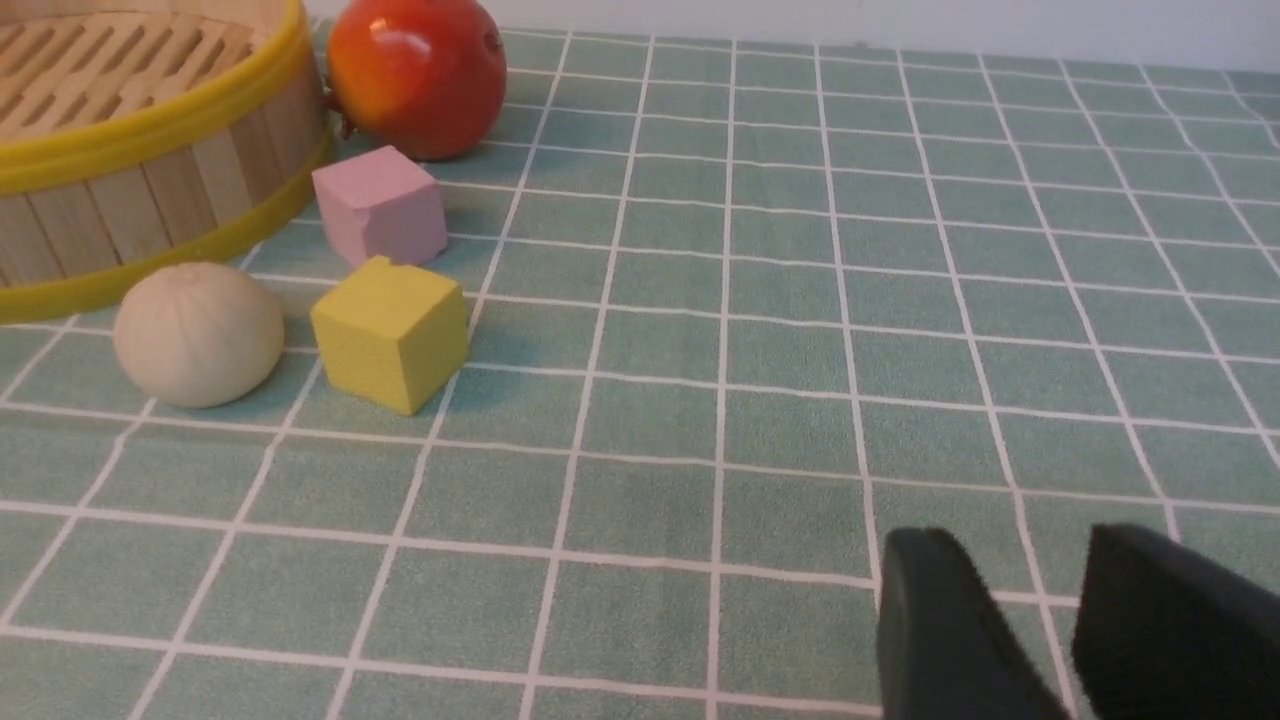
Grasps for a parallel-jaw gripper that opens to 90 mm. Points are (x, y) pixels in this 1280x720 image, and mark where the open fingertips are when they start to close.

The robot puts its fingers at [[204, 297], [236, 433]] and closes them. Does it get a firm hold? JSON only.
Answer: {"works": true}

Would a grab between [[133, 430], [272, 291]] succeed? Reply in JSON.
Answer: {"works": true}

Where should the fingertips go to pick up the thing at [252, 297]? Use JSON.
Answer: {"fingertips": [[106, 384], [311, 336]]}

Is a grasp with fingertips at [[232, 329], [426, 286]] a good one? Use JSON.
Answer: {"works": false, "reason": "slips"}

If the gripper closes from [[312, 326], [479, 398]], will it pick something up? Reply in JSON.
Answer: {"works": true}

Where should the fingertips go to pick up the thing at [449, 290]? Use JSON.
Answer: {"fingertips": [[309, 334], [493, 376]]}

